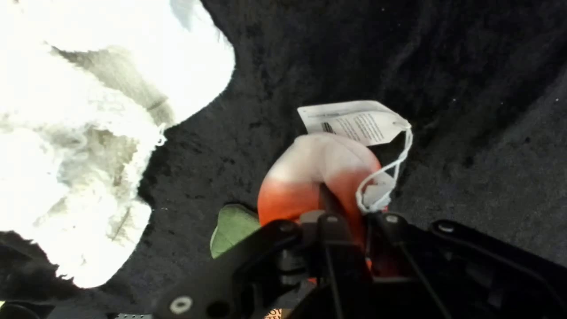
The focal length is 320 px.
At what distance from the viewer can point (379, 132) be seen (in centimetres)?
17.7

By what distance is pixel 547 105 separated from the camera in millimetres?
169

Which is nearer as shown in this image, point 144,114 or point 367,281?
point 367,281

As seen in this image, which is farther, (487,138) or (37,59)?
(487,138)

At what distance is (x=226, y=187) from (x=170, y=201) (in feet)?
0.137

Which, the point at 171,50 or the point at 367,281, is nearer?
the point at 367,281

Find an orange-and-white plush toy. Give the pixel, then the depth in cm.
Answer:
(287, 194), 15.8 cm

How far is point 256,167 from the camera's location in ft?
0.666

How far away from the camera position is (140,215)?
214 mm

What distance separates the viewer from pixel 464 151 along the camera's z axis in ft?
0.609

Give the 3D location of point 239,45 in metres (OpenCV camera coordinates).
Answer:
(-0.023, -0.060, 0.167)

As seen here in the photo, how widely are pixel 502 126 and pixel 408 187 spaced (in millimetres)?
60

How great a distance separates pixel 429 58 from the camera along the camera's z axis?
0.162 meters

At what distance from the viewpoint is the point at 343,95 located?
0.175m

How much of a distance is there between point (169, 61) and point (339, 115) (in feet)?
0.293

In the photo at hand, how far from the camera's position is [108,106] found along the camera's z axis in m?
0.144

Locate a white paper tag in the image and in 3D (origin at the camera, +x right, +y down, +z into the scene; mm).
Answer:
(349, 121), at (35, -22, 175)

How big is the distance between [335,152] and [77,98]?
0.118 meters

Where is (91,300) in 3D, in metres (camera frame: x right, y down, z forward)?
(-0.157, 0.113, 0.263)

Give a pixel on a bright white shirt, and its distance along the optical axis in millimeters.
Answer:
(111, 88), 160 millimeters
